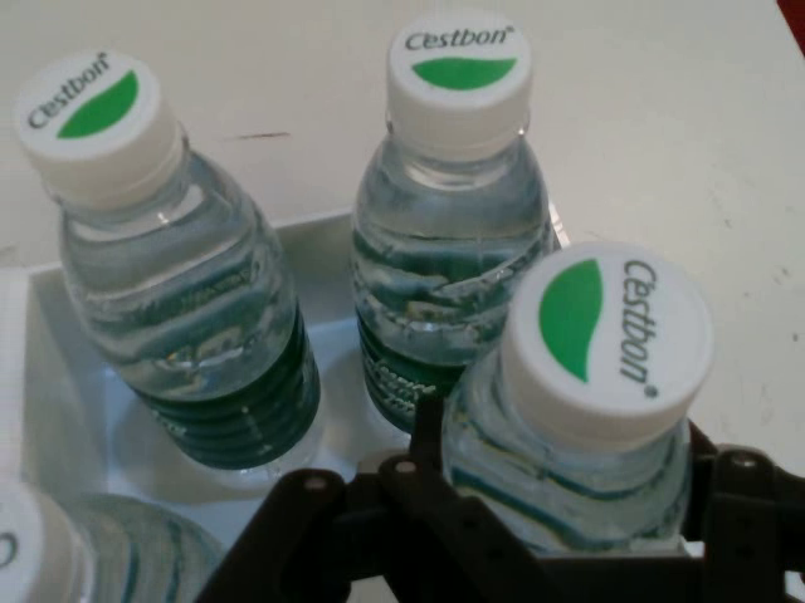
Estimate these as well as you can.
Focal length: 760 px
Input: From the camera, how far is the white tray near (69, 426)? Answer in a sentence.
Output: The white tray near (69, 426) is at a depth of 28.5 cm.
